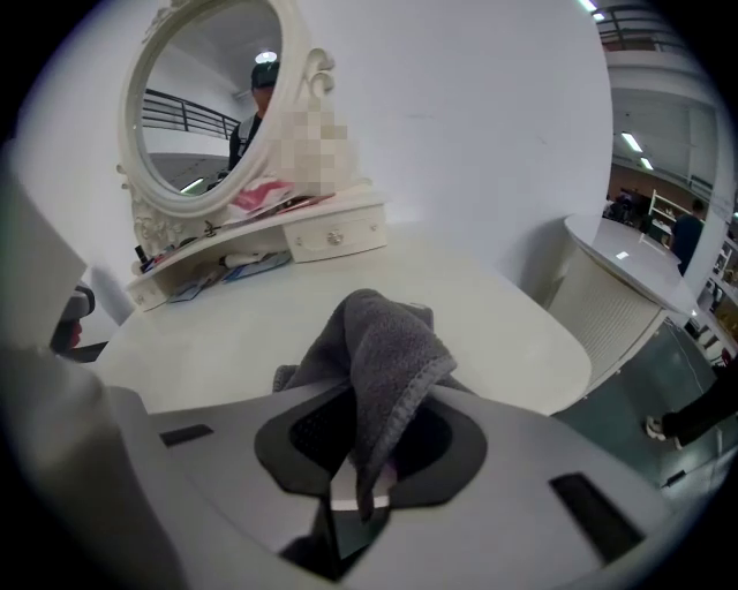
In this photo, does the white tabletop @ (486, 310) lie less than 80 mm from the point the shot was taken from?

nope

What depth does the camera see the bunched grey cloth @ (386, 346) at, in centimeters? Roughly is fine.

~8 cm

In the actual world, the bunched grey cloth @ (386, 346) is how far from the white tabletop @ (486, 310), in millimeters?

~133 mm

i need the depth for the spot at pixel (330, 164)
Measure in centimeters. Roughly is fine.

~29 cm

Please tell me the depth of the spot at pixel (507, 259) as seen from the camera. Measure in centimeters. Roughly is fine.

~54 cm

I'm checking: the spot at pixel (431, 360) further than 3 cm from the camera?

yep

